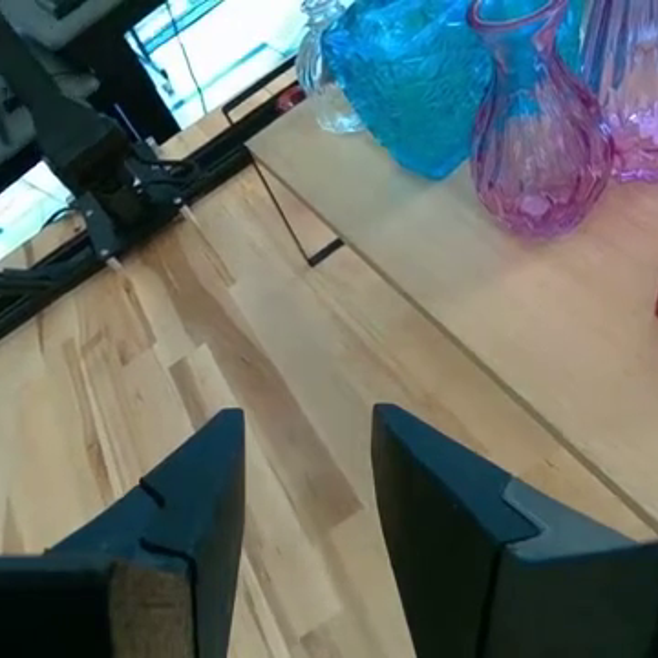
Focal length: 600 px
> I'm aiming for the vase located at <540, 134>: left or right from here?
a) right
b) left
a
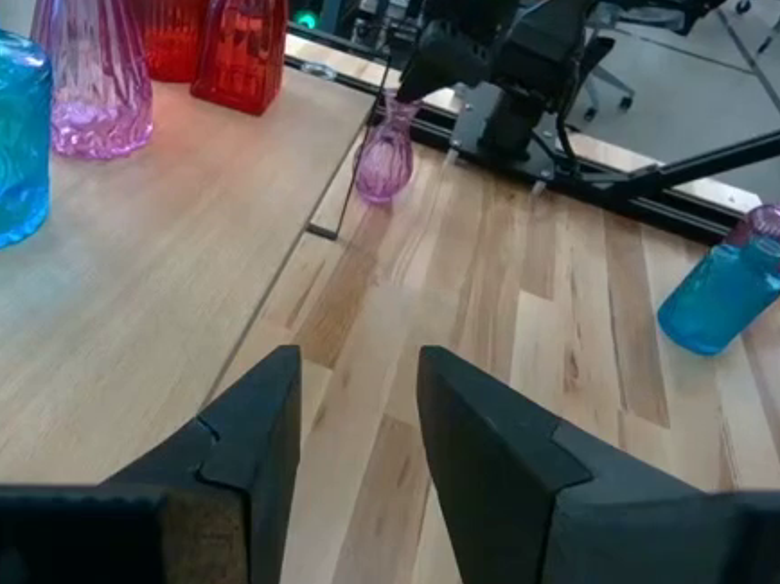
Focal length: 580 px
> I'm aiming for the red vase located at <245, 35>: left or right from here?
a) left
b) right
a
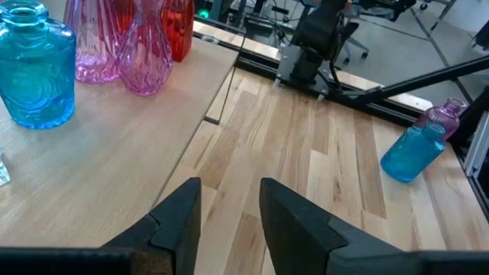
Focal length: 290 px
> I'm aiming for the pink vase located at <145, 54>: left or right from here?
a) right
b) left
b
